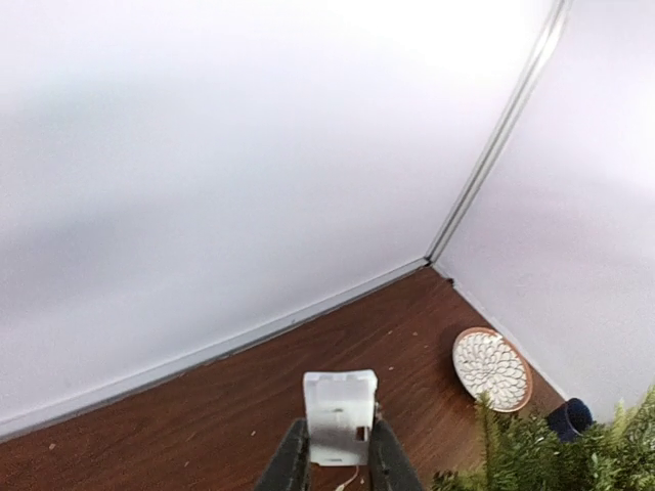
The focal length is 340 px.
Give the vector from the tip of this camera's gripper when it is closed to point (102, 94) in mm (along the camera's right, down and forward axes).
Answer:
(-192, -185, 123)

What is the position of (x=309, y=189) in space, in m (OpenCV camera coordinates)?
(-0.037, -0.092, 0.469)

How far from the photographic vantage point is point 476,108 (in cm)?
59.9

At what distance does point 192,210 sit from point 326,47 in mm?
232

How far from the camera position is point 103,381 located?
42.6 cm

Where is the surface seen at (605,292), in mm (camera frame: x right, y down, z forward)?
(592, 79, 598)

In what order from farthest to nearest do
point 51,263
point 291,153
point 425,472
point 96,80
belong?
1. point 425,472
2. point 291,153
3. point 51,263
4. point 96,80

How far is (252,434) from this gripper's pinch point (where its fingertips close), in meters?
0.433

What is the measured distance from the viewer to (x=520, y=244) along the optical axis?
742 mm

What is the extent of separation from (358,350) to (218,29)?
1.811 feet

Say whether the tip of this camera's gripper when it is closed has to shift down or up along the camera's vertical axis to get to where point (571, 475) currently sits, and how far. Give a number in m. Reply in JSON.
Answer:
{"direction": "down", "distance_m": 0.110}

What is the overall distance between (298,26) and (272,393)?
503 mm

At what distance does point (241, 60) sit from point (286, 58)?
5.0cm

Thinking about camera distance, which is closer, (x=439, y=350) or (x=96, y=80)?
(x=96, y=80)

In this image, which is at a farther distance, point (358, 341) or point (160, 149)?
point (358, 341)

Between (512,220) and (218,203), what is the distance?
2.177 feet

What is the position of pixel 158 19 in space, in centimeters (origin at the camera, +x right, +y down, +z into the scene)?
(-14.2, -18.8, 20.4)

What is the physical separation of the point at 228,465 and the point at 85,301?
290 millimetres

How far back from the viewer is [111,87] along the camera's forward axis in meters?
0.217

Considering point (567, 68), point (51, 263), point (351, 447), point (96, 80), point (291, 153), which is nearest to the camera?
point (351, 447)

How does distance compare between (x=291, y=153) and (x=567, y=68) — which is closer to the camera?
(x=291, y=153)

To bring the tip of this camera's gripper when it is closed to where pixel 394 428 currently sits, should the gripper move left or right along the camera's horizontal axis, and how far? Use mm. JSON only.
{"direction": "right", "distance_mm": 95}

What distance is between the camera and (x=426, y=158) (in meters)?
0.603

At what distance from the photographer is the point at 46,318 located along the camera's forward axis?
0.298m

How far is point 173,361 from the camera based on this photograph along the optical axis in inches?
19.80

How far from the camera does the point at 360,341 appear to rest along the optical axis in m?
0.640

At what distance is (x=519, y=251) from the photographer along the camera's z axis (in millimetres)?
748
